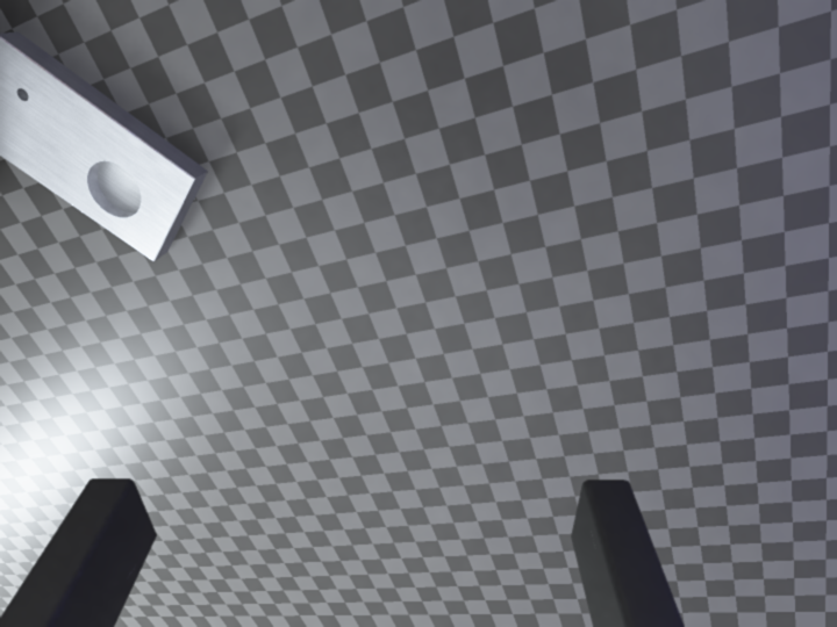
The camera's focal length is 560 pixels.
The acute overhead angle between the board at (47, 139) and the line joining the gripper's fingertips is 37°.
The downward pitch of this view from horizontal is 58°.
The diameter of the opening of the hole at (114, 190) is 2.7 cm.
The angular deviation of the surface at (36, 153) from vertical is 90°.
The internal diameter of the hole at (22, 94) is 0.5 cm.
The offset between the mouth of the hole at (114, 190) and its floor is 0.7 cm.
